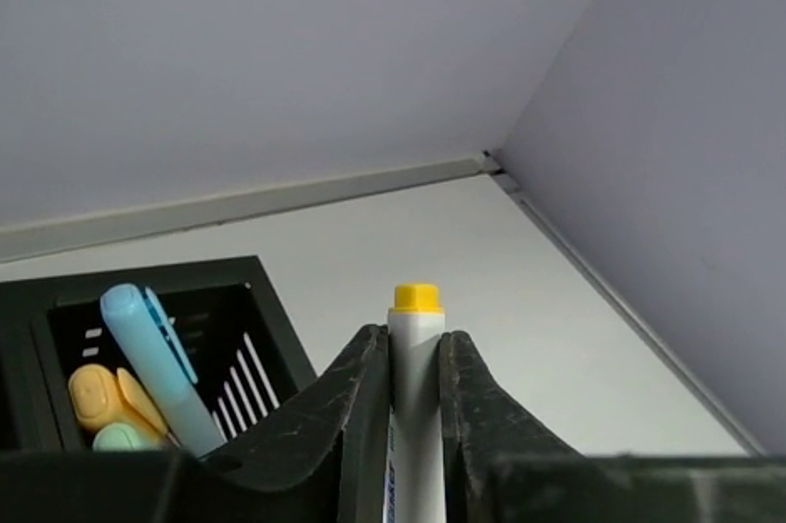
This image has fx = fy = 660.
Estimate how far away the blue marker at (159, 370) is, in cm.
22.8
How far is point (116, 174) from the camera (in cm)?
44.2
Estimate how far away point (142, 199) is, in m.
0.473
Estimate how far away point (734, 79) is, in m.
0.572
